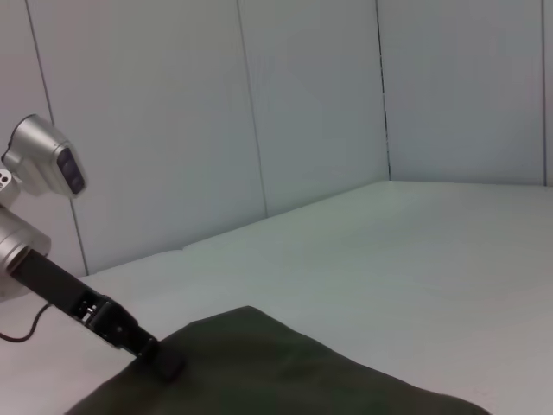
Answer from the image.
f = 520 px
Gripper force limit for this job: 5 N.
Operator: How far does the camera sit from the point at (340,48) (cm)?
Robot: 114.3 centimeters
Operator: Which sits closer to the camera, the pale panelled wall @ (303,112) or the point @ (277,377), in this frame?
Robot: the point @ (277,377)
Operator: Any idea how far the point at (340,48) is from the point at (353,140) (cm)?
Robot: 20.4 centimeters
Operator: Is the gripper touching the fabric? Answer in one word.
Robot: Yes
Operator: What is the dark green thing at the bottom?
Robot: It is a piece of fabric.
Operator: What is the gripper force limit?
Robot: 5 N
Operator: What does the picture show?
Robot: A silver and black robot arm reaches its gripper to a dark green cloth on a white surface, with pale panelled walls behind.
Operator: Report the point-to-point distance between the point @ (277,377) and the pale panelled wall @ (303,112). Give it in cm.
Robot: 74.0 centimeters
